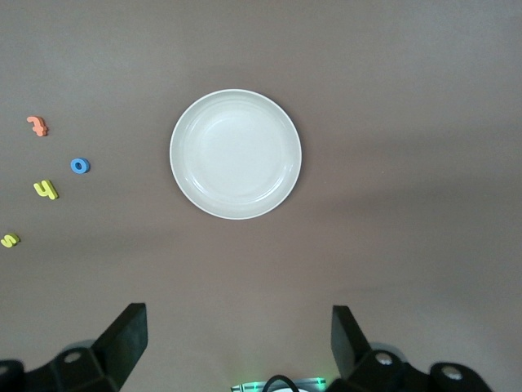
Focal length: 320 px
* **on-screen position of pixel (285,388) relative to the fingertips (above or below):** Below.
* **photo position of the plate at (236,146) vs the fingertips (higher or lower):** Higher.
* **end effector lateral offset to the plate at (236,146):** 2.6 cm left.
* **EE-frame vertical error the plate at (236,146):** 9.9 cm up.
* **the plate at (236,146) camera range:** 48.8 cm.
